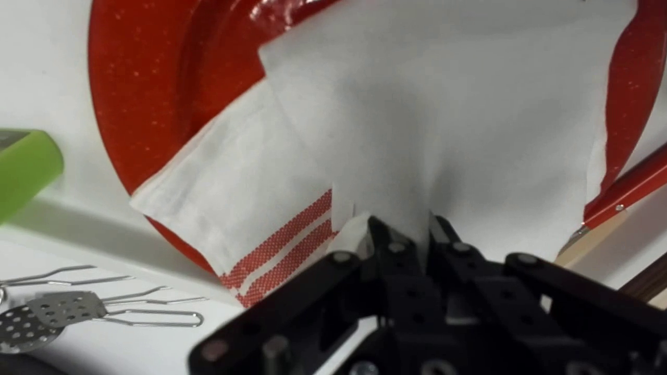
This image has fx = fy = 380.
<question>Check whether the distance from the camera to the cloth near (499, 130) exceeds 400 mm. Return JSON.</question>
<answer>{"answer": false}</answer>
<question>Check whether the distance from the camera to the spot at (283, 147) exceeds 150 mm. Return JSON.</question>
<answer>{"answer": true}</answer>
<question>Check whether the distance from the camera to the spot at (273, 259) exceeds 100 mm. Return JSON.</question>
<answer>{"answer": true}</answer>
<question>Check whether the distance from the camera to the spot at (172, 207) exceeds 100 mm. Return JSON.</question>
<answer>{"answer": true}</answer>
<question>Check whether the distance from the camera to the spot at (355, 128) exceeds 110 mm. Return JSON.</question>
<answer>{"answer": true}</answer>
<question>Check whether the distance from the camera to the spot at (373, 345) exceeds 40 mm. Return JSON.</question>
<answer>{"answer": true}</answer>
